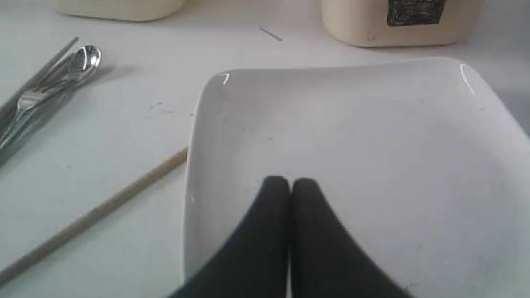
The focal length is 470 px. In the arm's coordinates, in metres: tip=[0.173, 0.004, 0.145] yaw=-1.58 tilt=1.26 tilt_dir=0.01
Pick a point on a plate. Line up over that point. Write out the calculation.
Plate: pixel (368, 160)
Going straight down, the gripper lands: below the image
Gap right in the image ≈ 0.054 m
Gap up in the image ≈ 0.161 m
Image right, in the arm's axes = (cos(yaw), sin(yaw)) = (cos(-1.58), sin(-1.58)) = (-0.009, -1.000)
Image up, in the arm's axes = (-sin(yaw), cos(yaw)) = (1.000, -0.009)
Move = gap right · image right + gap up · image up = 0.054 · (-0.009, -1.000) + 0.161 · (1.000, -0.009) = (0.161, -0.055) m
Goal = tip + move = (0.173, 0.004) + (0.161, -0.055) = (0.334, -0.051) m
Length of the move = √(0.161² + (-0.055)²) = 0.170 m
Already lined up (within 0.02 m)? 0.170 ≥ 0.02, so no
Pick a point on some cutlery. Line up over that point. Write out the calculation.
Cutlery: pixel (42, 98)
Going straight down, the gripper lands: below the image
Gap right in the image ≈ -0.212 m
Gap up in the image ≈ 0.234 m
Image right, in the arm's axes = (cos(yaw), sin(yaw)) = (cos(-1.58), sin(-1.58)) = (-0.009, -1.000)
Image up, in the arm's axes = (-sin(yaw), cos(yaw)) = (1.000, -0.009)
Move = gap right · image right + gap up · image up = -0.212 · (-0.009, -1.000) + 0.234 · (1.000, -0.009) = (0.236, 0.210) m
Goal = tip + move = (0.173, 0.004) + (0.236, 0.210) = (0.409, 0.214) m
Length of the move = √(0.236² + 0.210²) = 0.316 m
Already lined up (within 0.02 m)? 0.316 ≥ 0.02, so no
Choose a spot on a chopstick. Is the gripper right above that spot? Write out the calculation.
Chopstick: pixel (90, 217)
Going straight down, the gripper lands: below the image
Gap right in the image ≈ -0.133 m
Gap up in the image ≈ 0.114 m
Image right, in the arm's axes = (cos(yaw), sin(yaw)) = (cos(-1.58), sin(-1.58)) = (-0.009, -1.000)
Image up, in the arm's axes = (-sin(yaw), cos(yaw)) = (1.000, -0.009)
Move = gap right · image right + gap up · image up = -0.133 · (-0.009, -1.000) + 0.114 · (1.000, -0.009) = (0.115, 0.132) m
Goal = tip + move = (0.173, 0.004) + (0.115, 0.132) = (0.288, 0.136) m
Length of the move = √(0.115² + 0.132²) = 0.175 m
Lined up (within 0.02 m)? 0.175 ≥ 0.02, so no
